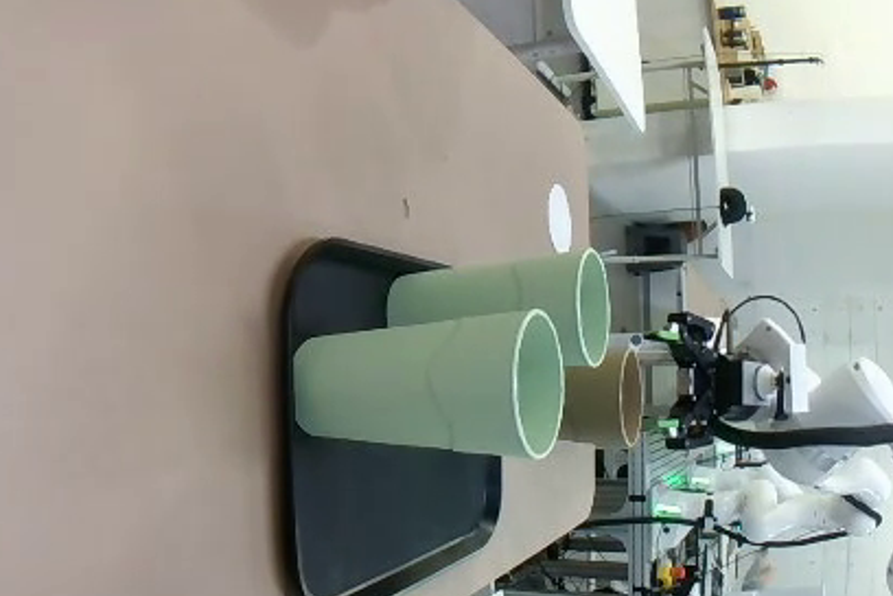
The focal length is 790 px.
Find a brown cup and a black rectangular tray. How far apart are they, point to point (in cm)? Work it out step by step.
Brown cup: pixel (600, 395), depth ≈ 65.5 cm
Black rectangular tray: pixel (381, 516), depth ≈ 61.3 cm
Offset across the image ≈ 20.0 cm
Depth offset = 65.5 − 61.3 = 4.2 cm
Total distance = √(offset across the image² + depth offset²) = √(20.0² + 4.2²) = 20.4 cm
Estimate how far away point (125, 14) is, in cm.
34.0
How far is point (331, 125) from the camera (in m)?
0.53
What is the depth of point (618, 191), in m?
3.46
